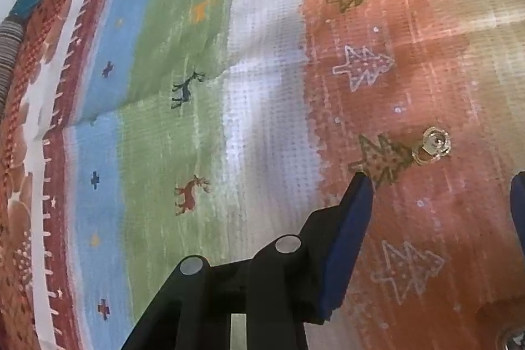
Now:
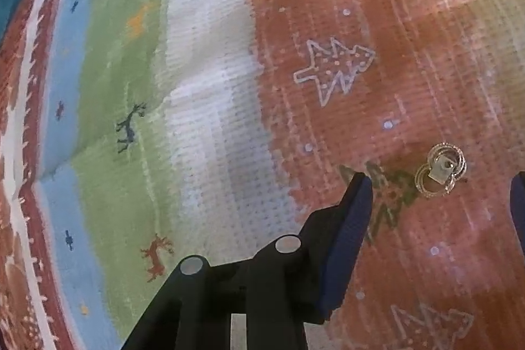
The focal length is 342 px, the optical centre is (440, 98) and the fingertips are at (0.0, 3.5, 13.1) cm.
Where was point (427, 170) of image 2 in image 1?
[422, 144]
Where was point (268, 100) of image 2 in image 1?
[310, 83]
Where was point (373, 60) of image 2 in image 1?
[392, 65]
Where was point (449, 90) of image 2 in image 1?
[444, 91]
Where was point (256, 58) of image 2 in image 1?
[304, 52]
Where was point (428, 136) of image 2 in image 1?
[425, 122]
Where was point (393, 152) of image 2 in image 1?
[399, 130]
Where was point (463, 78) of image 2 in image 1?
[455, 84]
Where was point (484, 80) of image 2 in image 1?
[470, 87]
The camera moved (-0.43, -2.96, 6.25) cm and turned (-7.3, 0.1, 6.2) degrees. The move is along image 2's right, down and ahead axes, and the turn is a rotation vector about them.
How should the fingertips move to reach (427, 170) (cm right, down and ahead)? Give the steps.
In image 1: (422, 144)
Lens distortion: small
Without the rotation = (422, 144) rotated by (7.3, -0.1, -6.2) degrees = (424, 102)
Parallax in y = 102 - 170 = -68 px
Pixels from centre = 102 - 98 = 4 px
Depth = (focal length × move down - pixels from centre × move ahead) / parallax = (342 × (-2.96) - 4 × 6.25) / (-68) = (-1012.32 - 25) / (-68) = -1037.32 / (-68) = 15.3 cm
Right of the camera = (x - centre x) × depth / focal length = (427 - 440) × 15.3 / 342 = -0.6 cm
Down from the camera = (y - centre y) × depth / focal length = (170 - 98) × 15.3 / 342 = 3.2 cm
Offset = (right, down, depth) - fingertips = (-0.6, 3.2, 15.3) - (0.0, 3.5, 13.1) = (-0.6, -0.3, 2.2) cm
Between the fingers? no
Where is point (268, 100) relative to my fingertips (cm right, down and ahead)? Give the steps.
In image 1: (310, 83)
Lens distortion: large, but it has little effect on this depth
Without the rotation = (310, 83) rotated by (7.3, -0.1, -6.2) degrees = (305, 53)
Parallax in y = 53 - 100 = -47 px
Pixels from centre = 53 - 98 = -45 px
Depth = (focal length × move down - pixels from centre × move ahead) / parallax = (342 × (-2.96) - (-45) × 6.25) / (-47) = (-1012.32 - (-281.25)) / (-47) = -731.07 / (-47) = 15.6 cm
Right of the camera ≈ -8.7 cm
Down from the camera ≈ 0.1 cm
Offset = (right, down, depth) - fingertips = (-8.7, 0.1, 15.6) - (0.0, 3.5, 13.1) = (-8.7, -3.4, 2.5) cm
Between the fingers? no
